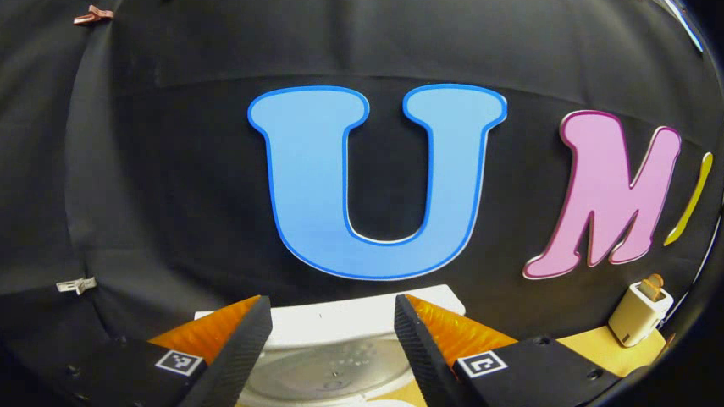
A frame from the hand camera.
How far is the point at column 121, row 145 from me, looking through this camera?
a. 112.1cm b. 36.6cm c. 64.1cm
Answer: b. 36.6cm
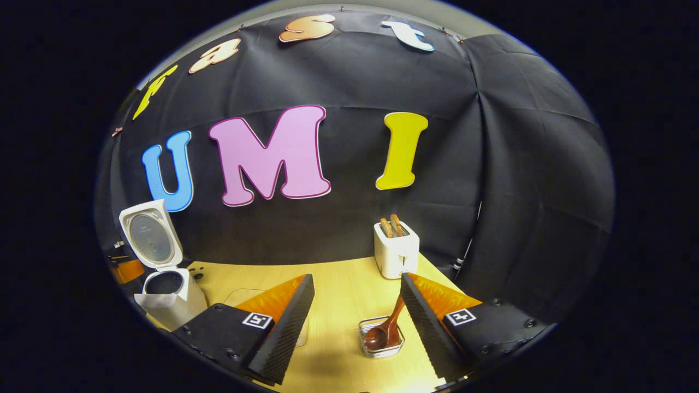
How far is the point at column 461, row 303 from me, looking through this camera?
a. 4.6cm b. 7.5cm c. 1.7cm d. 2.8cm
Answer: b. 7.5cm
